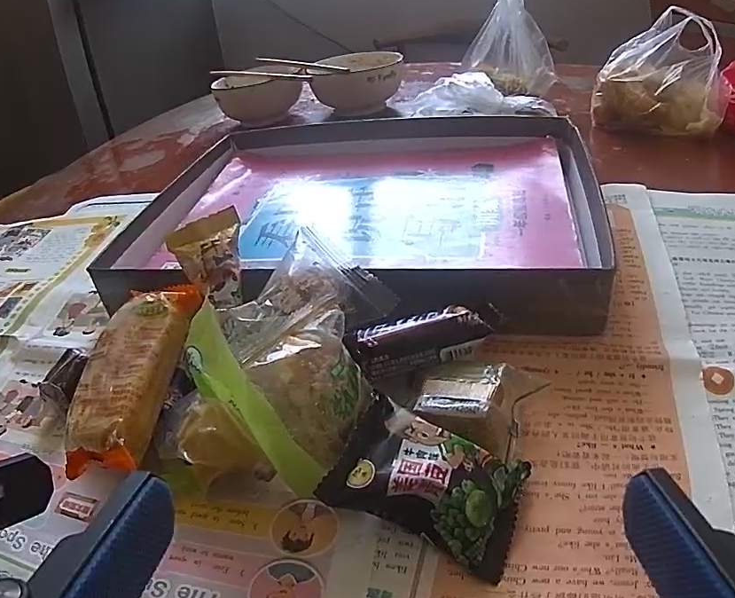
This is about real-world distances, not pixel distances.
What's the straight distance from pixel (x=720, y=573) over to pixel (x=159, y=488)? -> 11 cm.
How far is the black pea bag from where the picture was taken? Answer "can't see it" if you can't see it. -> 18 cm.
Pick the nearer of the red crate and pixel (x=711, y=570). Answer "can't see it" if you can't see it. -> can't see it
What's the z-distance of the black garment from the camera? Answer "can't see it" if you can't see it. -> can't see it
